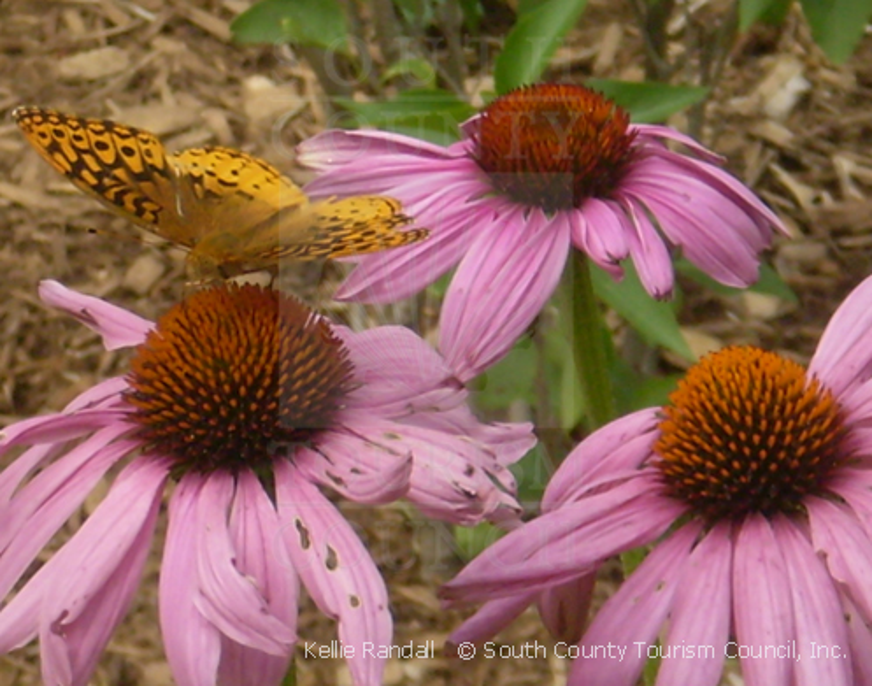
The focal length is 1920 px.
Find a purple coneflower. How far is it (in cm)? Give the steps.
Pixel: (541, 211)
Edge pixels: (313, 193), (762, 204)
Apparent size = √((762 - 313)² + (204 - 193)²) = 449 px
Actual size ≈ 8.0 cm
Distance from the camera = focal length × actual size / apparent size = 1920 × 8.0 / 449 = 34.2 cm
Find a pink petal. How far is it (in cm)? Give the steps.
Pixel: (565, 543)
Edge pixels: (441, 595), (672, 500)
Apparent size = √((672 - 441)² + (595 - 500)²) = 250 px
Actual size ≈ 3.8 cm
Distance from the camera = focal length × actual size / apparent size = 1920 × 3.8 / 250 = 29.2 cm
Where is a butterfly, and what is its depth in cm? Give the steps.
Pixel: (209, 199)
Edge pixels: (13, 118), (423, 237)
Apparent size = √((423 - 13)² + (237 - 118)²) = 427 px
Actual size ≈ 7.1 cm
Distance from the camera = focal length × actual size / apparent size = 1920 × 7.1 / 427 = 31.9 cm
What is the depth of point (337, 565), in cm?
29.2
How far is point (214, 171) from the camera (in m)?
0.339
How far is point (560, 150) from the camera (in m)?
0.343
